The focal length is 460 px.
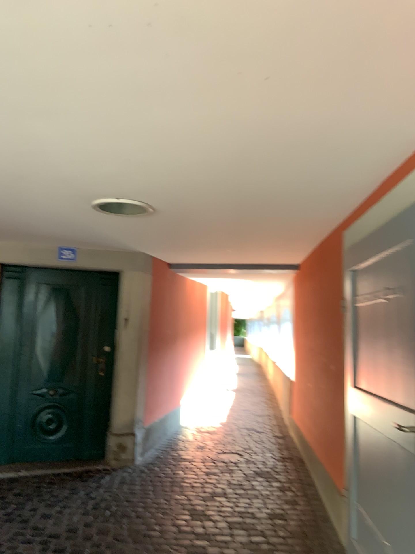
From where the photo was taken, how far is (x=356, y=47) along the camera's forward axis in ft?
4.09

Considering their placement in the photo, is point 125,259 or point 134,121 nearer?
point 134,121

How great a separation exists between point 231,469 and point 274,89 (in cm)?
360

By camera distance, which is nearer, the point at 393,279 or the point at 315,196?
the point at 393,279

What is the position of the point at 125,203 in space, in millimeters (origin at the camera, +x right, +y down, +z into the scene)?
(-509, -441, 2842)

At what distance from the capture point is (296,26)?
117cm

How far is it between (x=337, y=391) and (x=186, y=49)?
112 inches

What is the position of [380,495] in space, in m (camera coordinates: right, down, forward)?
(0.83, 1.06, 2.22)

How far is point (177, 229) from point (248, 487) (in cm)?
218

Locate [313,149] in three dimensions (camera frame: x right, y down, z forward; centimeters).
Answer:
(44, -52, 193)

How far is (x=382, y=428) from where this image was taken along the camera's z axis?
2.12 meters

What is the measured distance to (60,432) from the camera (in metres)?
4.42

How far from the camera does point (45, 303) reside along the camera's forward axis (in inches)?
178

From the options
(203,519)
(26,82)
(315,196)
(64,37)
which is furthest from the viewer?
(203,519)

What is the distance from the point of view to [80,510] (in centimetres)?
334

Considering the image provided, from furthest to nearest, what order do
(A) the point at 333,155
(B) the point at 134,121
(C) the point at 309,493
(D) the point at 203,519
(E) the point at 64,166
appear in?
(C) the point at 309,493, (D) the point at 203,519, (E) the point at 64,166, (A) the point at 333,155, (B) the point at 134,121

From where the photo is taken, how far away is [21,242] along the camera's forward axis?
13.7 ft

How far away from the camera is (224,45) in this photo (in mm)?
1249

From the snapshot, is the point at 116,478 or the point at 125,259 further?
the point at 125,259

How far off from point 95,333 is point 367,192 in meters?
3.13

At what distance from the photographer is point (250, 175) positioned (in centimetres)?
228

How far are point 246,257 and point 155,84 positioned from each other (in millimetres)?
3321

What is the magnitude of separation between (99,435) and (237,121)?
374 centimetres
